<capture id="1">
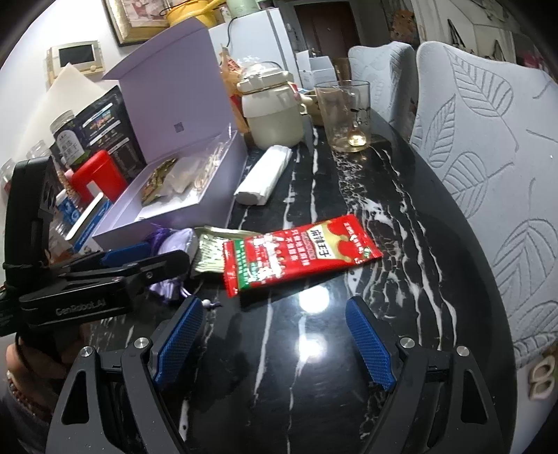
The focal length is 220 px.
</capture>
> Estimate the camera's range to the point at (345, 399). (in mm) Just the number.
105
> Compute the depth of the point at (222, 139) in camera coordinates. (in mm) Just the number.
350
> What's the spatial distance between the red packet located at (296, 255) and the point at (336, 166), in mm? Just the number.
174
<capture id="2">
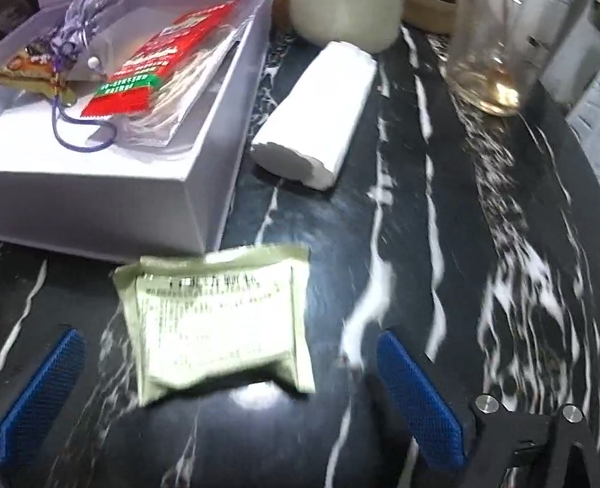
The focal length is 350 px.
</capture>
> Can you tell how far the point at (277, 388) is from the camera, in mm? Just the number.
125
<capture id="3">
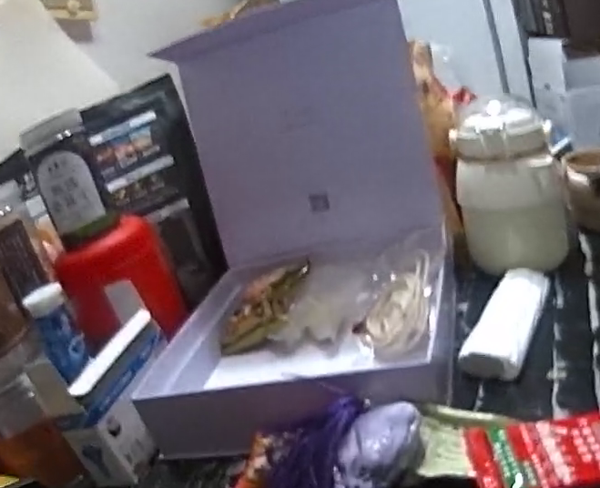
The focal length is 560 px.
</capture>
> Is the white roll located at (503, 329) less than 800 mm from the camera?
yep
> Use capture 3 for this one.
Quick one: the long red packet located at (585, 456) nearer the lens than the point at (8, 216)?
yep
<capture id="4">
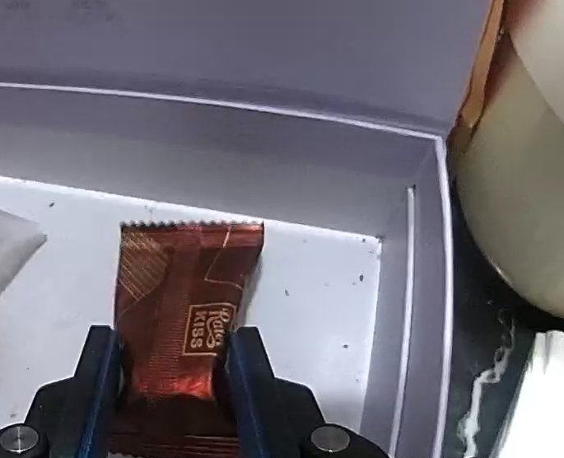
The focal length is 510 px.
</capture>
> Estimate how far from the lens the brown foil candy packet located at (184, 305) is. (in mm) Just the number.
122
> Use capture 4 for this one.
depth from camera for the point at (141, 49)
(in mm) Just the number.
114
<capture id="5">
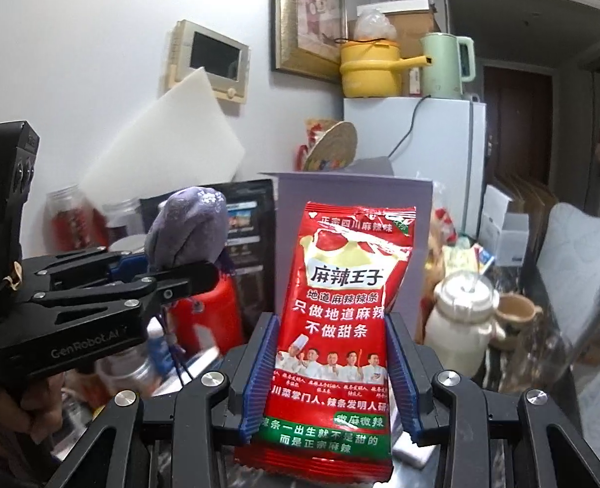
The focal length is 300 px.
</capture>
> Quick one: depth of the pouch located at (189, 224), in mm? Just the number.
158
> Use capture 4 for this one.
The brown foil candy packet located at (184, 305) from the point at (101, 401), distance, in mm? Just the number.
40
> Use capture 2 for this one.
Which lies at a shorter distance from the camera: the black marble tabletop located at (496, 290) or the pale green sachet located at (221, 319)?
pale green sachet
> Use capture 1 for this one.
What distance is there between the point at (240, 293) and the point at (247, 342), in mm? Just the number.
47
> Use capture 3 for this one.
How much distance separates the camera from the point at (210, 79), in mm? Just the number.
538
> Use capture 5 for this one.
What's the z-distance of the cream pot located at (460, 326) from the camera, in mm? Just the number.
337
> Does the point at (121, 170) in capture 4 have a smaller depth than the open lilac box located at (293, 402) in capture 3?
yep
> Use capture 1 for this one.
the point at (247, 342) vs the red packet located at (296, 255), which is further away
red packet located at (296, 255)
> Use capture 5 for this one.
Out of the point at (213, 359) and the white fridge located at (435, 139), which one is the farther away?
white fridge located at (435, 139)
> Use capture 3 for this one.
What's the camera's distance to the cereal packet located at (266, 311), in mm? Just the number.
482
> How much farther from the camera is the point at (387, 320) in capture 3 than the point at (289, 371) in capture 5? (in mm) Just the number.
326
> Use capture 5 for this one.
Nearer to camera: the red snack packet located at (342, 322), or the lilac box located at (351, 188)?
red snack packet
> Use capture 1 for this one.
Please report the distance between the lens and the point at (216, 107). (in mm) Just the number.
318
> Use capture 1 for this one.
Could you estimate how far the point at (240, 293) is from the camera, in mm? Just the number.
185
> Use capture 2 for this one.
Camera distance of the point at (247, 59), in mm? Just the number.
168
